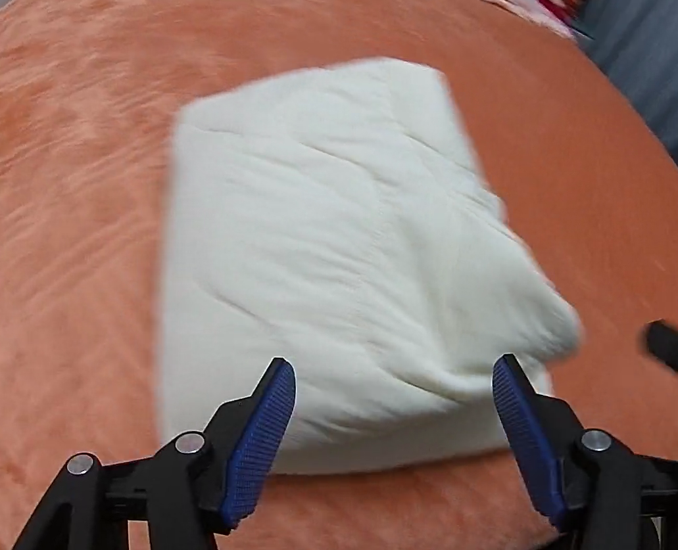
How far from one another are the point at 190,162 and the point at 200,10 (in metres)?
0.506

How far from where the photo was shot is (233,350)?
0.189 m

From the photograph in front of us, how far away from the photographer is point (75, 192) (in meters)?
0.319

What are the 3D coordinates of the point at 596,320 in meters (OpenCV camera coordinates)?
(0.280, 0.054, 0.379)

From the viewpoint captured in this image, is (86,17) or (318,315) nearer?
(318,315)

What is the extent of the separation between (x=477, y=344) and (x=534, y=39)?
1218mm

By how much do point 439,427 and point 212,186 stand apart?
0.644ft

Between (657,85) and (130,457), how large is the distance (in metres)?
2.017

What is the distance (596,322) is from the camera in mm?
378

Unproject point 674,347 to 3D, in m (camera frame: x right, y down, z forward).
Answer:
(0.182, 0.043, 0.164)

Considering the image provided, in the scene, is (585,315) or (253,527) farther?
(585,315)

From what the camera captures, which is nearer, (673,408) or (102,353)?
(102,353)

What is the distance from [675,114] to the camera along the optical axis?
1138 millimetres

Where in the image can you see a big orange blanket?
[30,236]

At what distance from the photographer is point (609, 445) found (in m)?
0.065

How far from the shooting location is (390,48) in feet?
2.059

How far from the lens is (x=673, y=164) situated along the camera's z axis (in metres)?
0.779

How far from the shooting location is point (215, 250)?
0.217m
